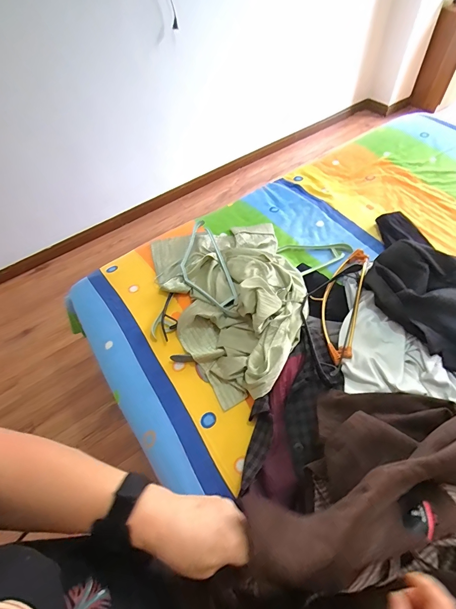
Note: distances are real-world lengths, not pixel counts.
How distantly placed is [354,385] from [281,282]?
33.2 cm

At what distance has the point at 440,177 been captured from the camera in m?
1.145

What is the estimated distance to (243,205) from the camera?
1.140 m

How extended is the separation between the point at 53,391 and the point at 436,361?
4.587ft

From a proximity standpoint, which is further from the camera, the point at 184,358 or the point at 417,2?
the point at 417,2

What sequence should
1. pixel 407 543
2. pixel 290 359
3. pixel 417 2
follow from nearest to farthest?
pixel 407 543, pixel 290 359, pixel 417 2

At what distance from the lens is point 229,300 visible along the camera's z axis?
87.7 centimetres

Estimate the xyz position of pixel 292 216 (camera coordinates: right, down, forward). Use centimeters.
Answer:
(22.6, -30.7, 110.1)

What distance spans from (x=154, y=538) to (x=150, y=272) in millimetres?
794

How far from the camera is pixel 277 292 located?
2.876ft

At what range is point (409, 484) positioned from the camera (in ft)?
1.413

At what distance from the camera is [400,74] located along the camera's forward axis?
2205 millimetres

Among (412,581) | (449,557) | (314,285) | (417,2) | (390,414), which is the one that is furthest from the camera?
(417,2)

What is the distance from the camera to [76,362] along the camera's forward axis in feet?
4.618

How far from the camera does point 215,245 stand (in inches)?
39.79

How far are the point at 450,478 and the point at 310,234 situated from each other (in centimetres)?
76.5

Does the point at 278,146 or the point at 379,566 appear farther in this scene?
the point at 278,146

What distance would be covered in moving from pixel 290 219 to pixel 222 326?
1.620 ft

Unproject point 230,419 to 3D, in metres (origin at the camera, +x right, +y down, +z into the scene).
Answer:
(0.007, 0.269, 0.739)

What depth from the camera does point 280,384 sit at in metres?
0.728

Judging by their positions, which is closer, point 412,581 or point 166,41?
point 412,581

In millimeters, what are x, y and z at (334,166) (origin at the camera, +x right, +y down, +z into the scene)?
(417, -540, 1234)

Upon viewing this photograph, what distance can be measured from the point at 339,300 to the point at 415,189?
1.953 feet
